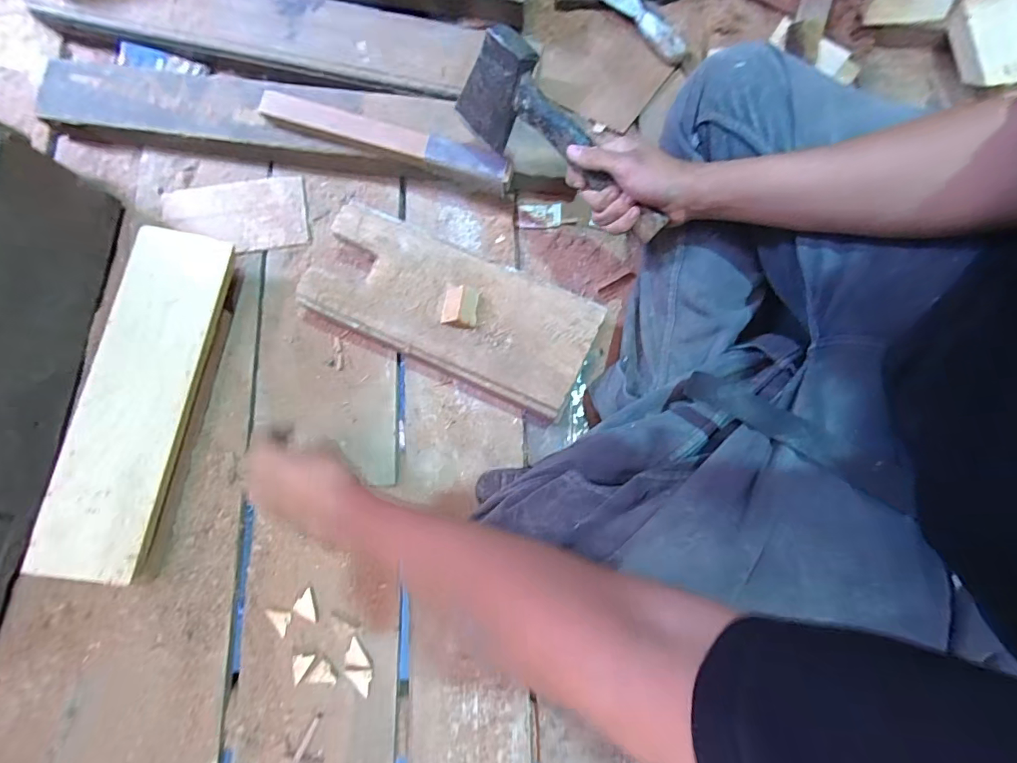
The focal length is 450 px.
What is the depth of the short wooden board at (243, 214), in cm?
61.8
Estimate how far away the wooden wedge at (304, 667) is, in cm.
49.4
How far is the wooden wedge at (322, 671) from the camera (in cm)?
50.5
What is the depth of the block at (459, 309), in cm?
51.1
